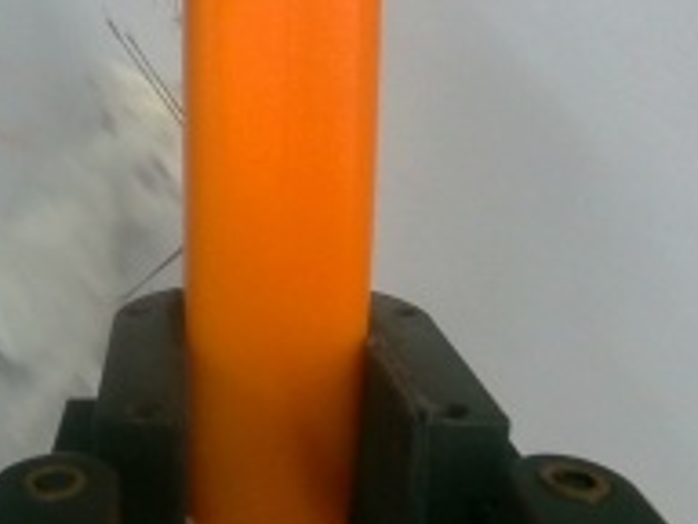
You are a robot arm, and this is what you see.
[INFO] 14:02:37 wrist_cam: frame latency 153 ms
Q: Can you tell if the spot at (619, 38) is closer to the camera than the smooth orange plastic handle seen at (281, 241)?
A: No
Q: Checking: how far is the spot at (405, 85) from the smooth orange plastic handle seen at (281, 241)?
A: About 7.2 in
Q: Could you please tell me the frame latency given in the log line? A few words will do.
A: 153 ms
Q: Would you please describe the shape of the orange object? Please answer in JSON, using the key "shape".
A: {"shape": "long and straight, like a bar or handle"}
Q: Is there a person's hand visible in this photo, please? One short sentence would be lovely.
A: No, there is no hand visible in the photo.
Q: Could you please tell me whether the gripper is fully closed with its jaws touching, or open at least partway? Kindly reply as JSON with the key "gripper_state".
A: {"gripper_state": "open at least partway"}
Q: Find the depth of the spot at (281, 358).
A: About 3.5 in
